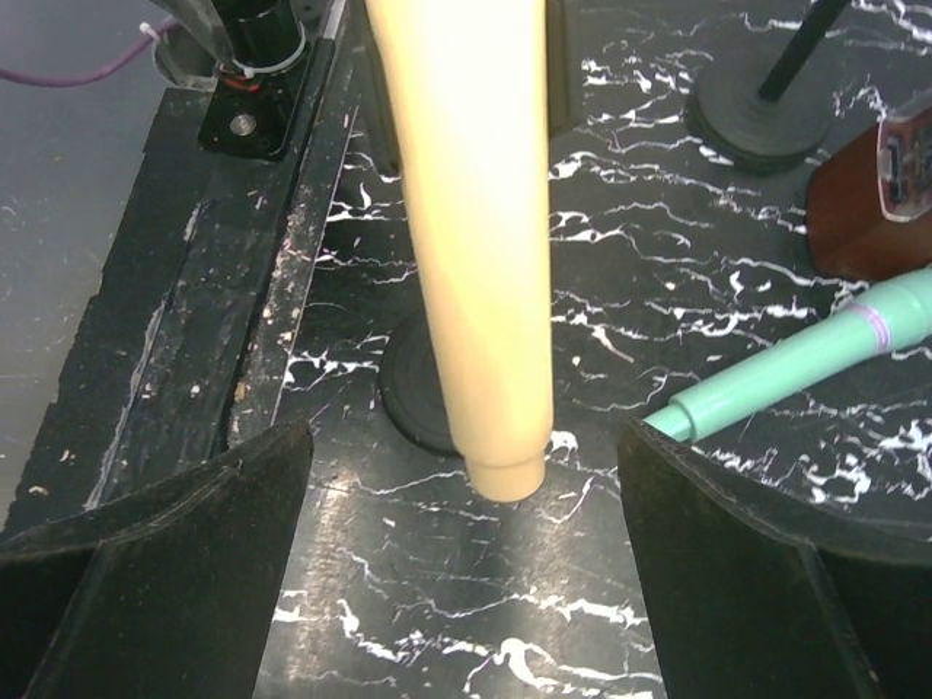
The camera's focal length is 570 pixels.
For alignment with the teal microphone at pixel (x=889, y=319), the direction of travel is right.
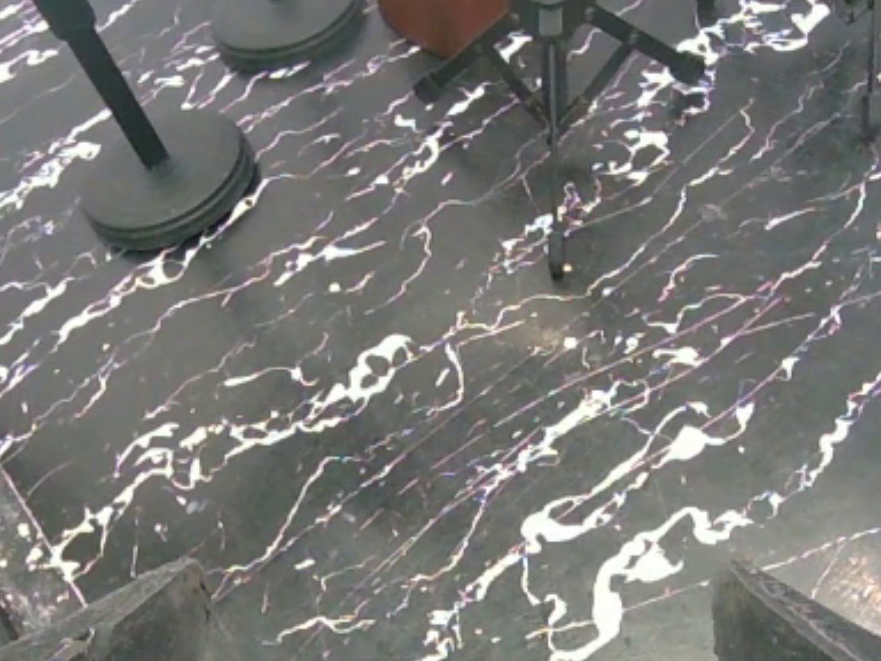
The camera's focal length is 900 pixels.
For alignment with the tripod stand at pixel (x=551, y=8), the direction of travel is right.
